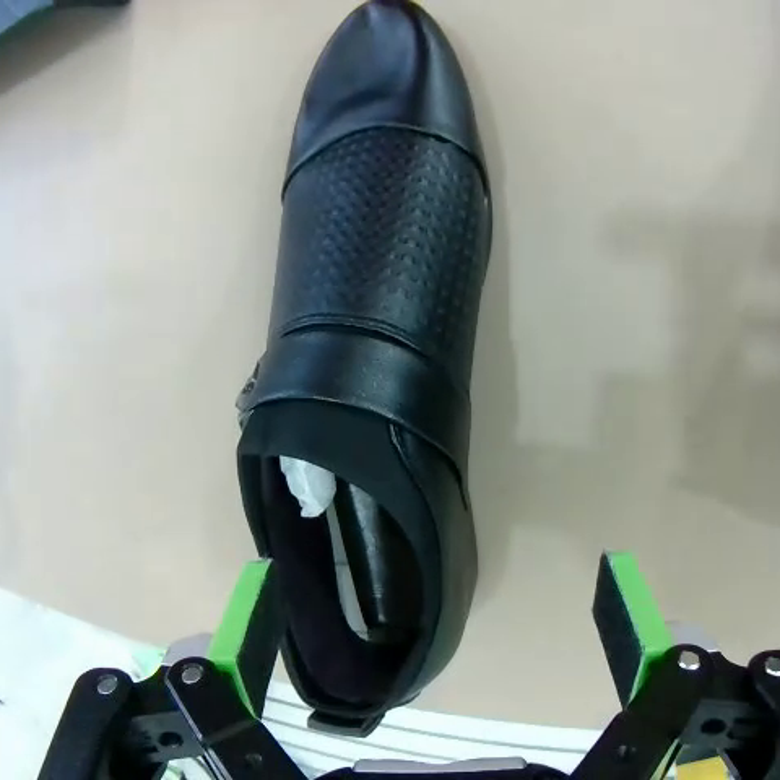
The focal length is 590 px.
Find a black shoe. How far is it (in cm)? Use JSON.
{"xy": [359, 389], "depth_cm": 16.2}
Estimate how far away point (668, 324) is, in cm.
21.6
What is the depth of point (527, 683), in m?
0.270
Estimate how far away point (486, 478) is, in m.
0.252
